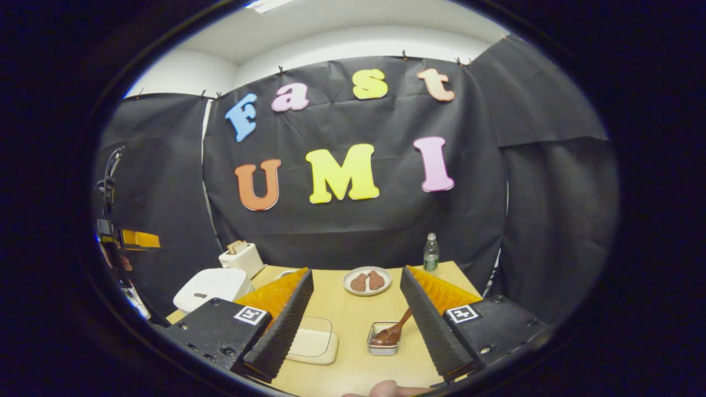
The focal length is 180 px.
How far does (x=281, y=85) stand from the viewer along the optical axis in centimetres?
84.0

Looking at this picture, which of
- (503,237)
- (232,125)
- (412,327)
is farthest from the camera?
(232,125)

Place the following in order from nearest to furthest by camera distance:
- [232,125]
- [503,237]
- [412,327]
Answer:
[412,327] < [503,237] < [232,125]

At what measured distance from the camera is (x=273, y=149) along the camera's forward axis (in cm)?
89.1

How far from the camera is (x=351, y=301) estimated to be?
1.819 ft

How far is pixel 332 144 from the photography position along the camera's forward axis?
880 millimetres

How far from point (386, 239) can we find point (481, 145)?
2.592 feet

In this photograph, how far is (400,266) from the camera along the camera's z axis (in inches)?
34.58

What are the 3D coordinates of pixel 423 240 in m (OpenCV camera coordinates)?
(0.362, 0.226, 0.851)

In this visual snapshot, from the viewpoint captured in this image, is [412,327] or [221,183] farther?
[221,183]

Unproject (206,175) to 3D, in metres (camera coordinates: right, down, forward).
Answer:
(-0.924, -0.194, 0.813)

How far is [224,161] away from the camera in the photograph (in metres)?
0.874

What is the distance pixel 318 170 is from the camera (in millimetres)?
896

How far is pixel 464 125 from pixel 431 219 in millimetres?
624

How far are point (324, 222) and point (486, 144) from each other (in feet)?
3.375

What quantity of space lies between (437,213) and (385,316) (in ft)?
1.986

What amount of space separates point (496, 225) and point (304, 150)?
1.186 meters

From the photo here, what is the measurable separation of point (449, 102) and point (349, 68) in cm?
66.1

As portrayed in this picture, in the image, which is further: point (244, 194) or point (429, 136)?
point (244, 194)

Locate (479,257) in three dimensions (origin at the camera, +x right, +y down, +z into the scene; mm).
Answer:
(748, 371, 814)

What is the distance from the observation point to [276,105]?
2.814 feet

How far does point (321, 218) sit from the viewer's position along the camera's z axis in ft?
2.958
